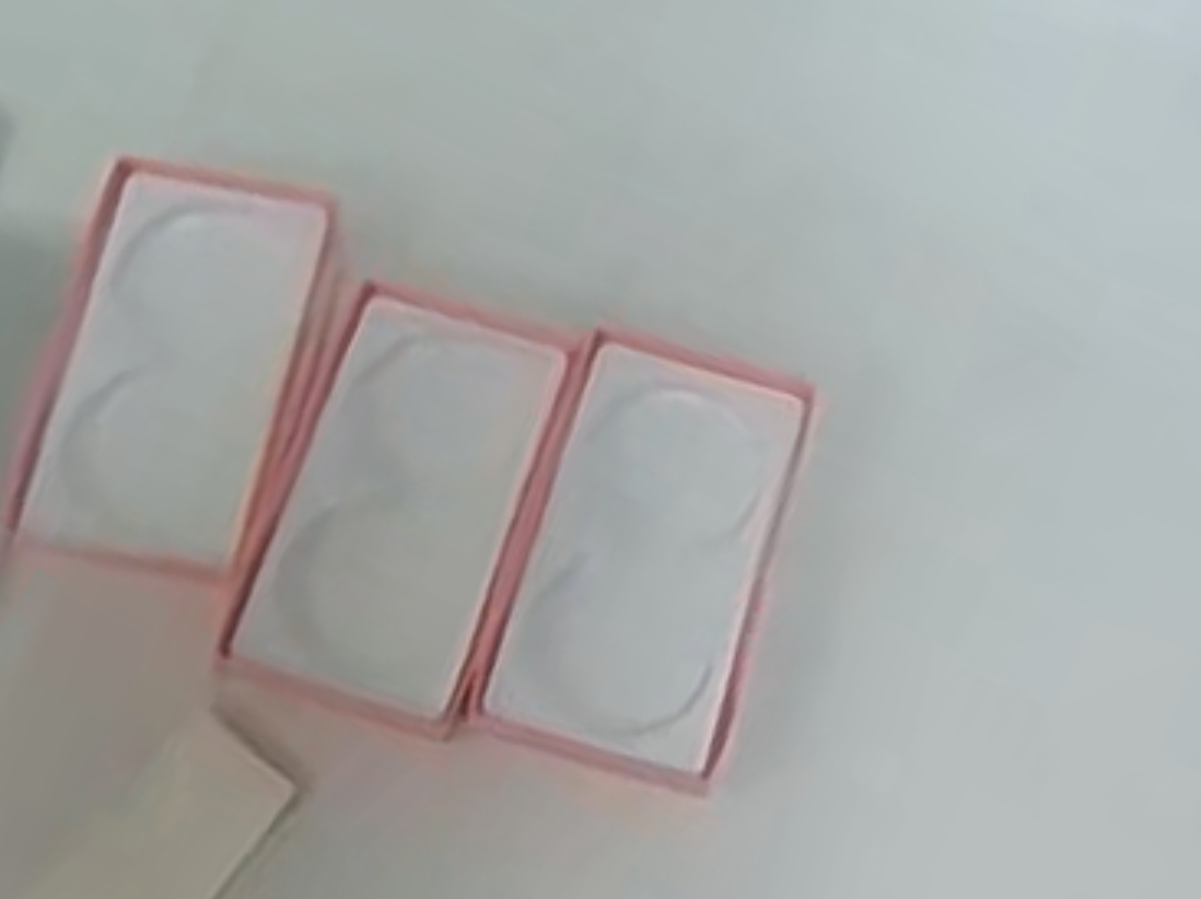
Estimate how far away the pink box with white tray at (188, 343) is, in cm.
68.7
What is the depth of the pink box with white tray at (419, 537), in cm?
66.8
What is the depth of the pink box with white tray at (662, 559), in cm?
66.3
